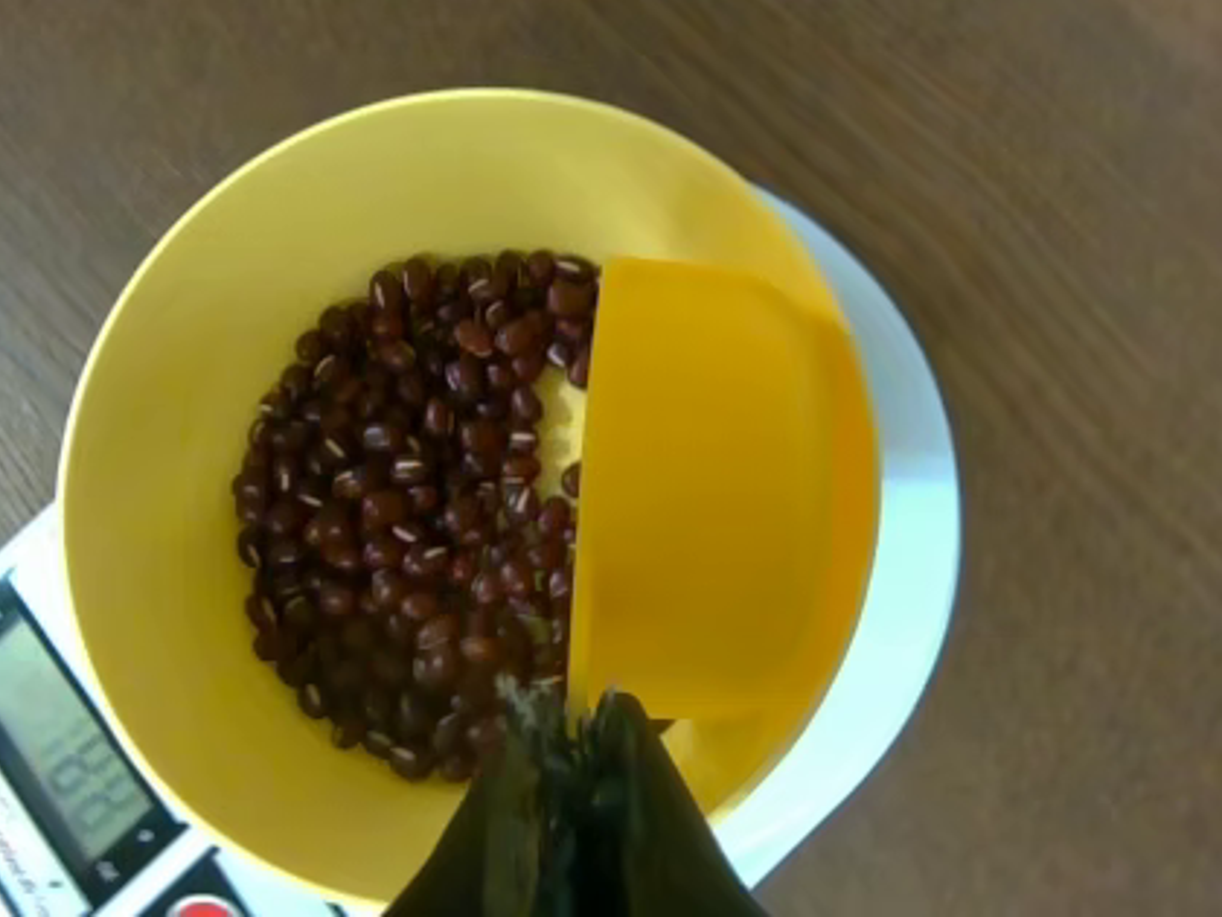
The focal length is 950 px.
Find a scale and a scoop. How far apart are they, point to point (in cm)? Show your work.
Scale: at (65, 842), depth ≈ 18.9 cm
Scoop: at (731, 441), depth ≈ 11.1 cm
Difference across the image ≈ 14.9 cm
Depth difference = 18.9 − 11.1 = 7.8 cm
Distance = √(difference across the image² + depth difference²) = √(14.9² + 7.8²) = 16.8 cm
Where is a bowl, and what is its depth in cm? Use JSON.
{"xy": [455, 173], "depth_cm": 16.2}
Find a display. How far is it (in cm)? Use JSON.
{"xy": [91, 790], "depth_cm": 19.0}
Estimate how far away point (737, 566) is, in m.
0.108
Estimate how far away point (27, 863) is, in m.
0.189
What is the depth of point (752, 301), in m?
0.121
